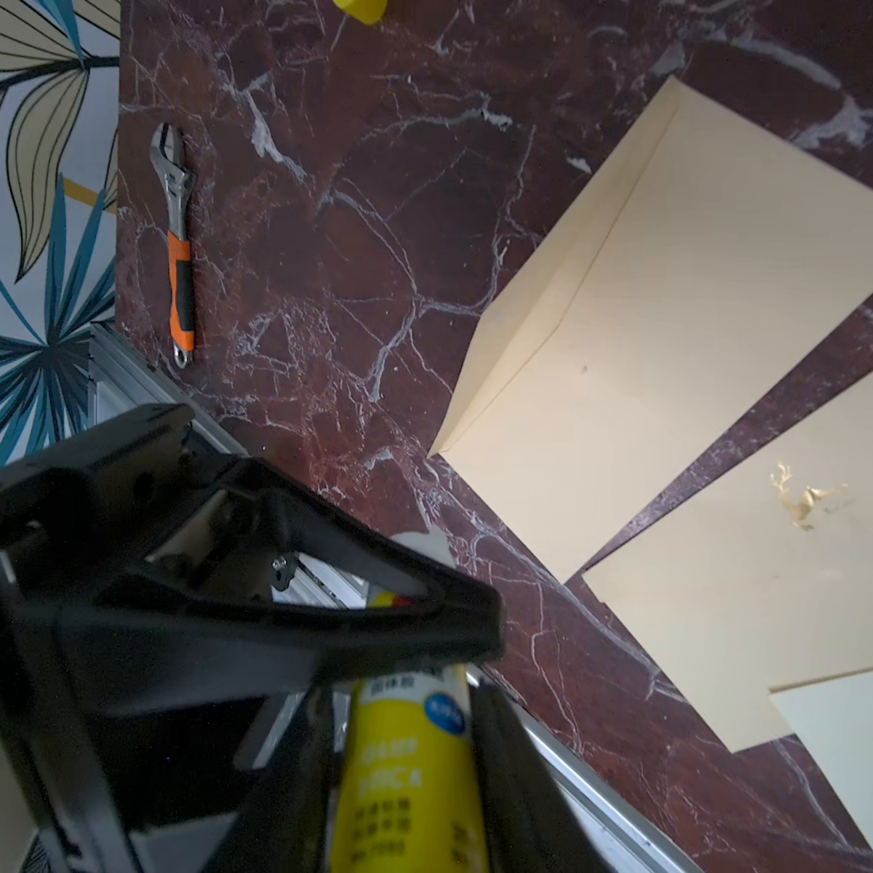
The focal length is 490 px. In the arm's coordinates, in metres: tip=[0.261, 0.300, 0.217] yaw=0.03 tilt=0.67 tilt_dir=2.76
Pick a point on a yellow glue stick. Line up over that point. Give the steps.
Yellow glue stick: pixel (408, 820)
Going straight down, the gripper lands at: (633, 461)
Gap right in the image ≈ 0.015 m (measured in the arm's xy plane; from this camera angle, the point appears left of the landing spot)
Gap up in the image ≈ 0.005 m (measured in the arm's xy plane; from this camera angle, the point appears below the landing spot)
Image right, in the arm's axes = (cos(yaw), sin(yaw)) = (cos(0.03), sin(0.03)) = (1.000, 0.030)
Image up, in the arm's axes = (-sin(yaw), cos(yaw)) = (-0.030, 1.000)
Move = gap right × image right + gap up × image up = 0.015 × (1.000, 0.030) + 0.005 × (-0.030, 1.000) = (0.015, 0.005) m
Goal = tip + move = (0.261, 0.300) + (0.015, 0.005) = (0.276, 0.305) m
Distance to move = √(0.015² + 0.005²) = 0.016 m
Lined up already (within 0.02 m)? 0.016 < 0.02, so yes
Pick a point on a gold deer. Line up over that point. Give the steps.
Gold deer: pixel (811, 495)
Going straight down, the gripper lands at: (633, 461)
Gap right in the image ≈ 0.073 m
Gap up in the image ≈ -0.002 m
Image right, in the arm's axes = (cos(yaw), sin(yaw)) = (cos(0.03), sin(0.03)) = (1.000, 0.030)
Image up, in the arm's axes = (-sin(yaw), cos(yaw)) = (-0.030, 1.000)
Move = gap right × image right + gap up × image up = 0.073 × (1.000, 0.030) + (-0.002) × (-0.030, 1.000) = (0.073, 0.000) m
Goal = tip + move = (0.261, 0.300) + (0.073, 0.000) = (0.334, 0.300) m
Distance to move = √(0.073² + 0.000²) = 0.073 m
Lined up already (within 0.02 m)? 0.073 ≥ 0.02, so no
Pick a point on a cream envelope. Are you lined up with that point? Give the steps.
Cream envelope: pixel (719, 246)
Going straight down, the gripper lands at: (633, 461)
Gap right in the image ≈ 0.027 m
Gap up in the image ≈ 0.098 m
Image right, in the arm's axes = (cos(yaw), sin(yaw)) = (cos(0.03), sin(0.03)) = (1.000, 0.030)
Image up, in the arm's axes = (-sin(yaw), cos(yaw)) = (-0.030, 1.000)
Move = gap right × image right + gap up × image up = 0.027 × (1.000, 0.030) + 0.098 × (-0.030, 1.000) = (0.024, 0.099) m
Goal = tip + move = (0.261, 0.300) + (0.024, 0.099) = (0.285, 0.399) m
Distance to move = √(0.024² + 0.099²) = 0.102 m
Lined up (within 0.02 m)? 0.102 ≥ 0.02, so no
